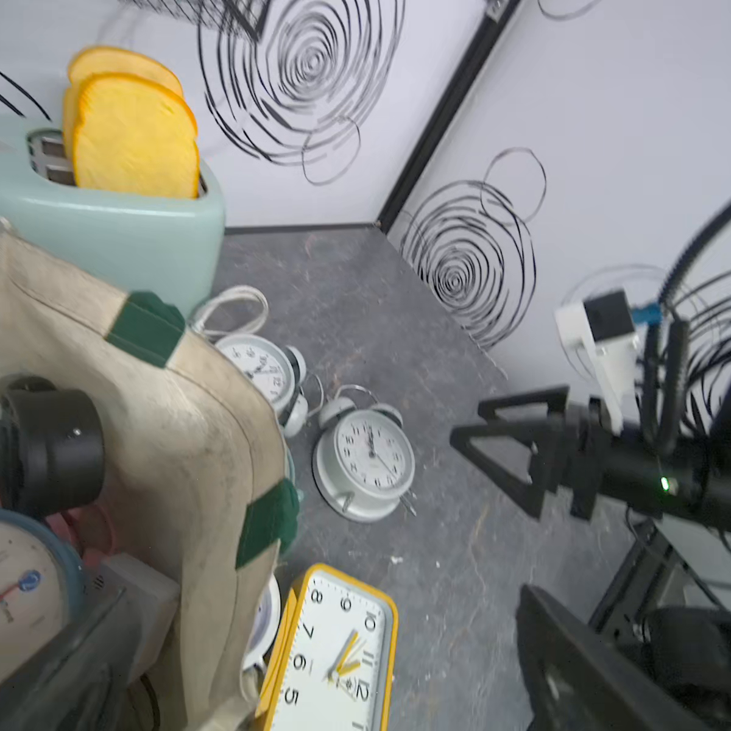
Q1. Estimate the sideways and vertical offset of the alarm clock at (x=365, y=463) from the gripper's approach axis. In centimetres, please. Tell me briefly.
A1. It's 4.4 cm to the right and 21.0 cm down.

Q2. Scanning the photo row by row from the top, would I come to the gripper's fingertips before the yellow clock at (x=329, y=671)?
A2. Yep.

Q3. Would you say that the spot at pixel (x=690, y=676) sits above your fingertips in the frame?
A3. Nope.

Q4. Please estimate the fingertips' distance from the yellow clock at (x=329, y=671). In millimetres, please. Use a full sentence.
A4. Measured at the fingertips, my distance to the yellow clock at (x=329, y=671) is 306 mm.

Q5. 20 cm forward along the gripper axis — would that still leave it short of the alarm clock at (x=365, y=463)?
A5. Yep

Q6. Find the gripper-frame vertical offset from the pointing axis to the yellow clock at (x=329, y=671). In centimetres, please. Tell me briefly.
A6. Shift 27.5 cm down.

